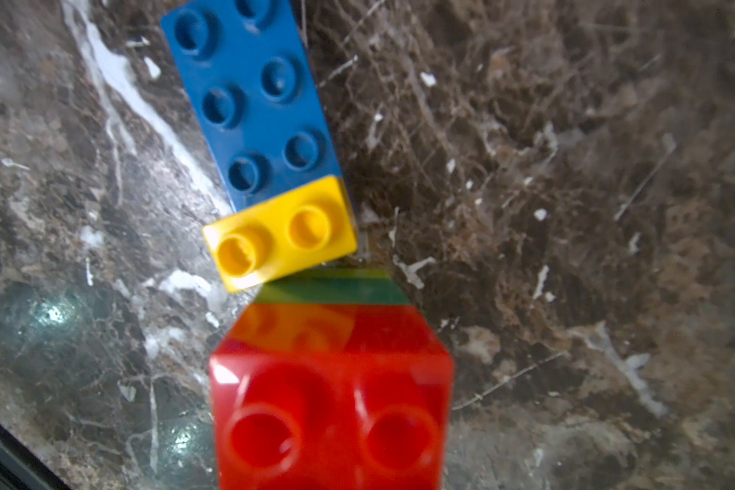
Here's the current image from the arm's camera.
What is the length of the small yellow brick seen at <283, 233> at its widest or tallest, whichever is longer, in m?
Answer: My estimate is 0.03m.
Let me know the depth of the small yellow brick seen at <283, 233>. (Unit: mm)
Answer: I'd say 75mm.
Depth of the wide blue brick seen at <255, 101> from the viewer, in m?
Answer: The camera is 0.08m from the wide blue brick seen at <255, 101>.
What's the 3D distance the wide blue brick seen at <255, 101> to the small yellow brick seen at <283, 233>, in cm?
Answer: Approximately 3cm.
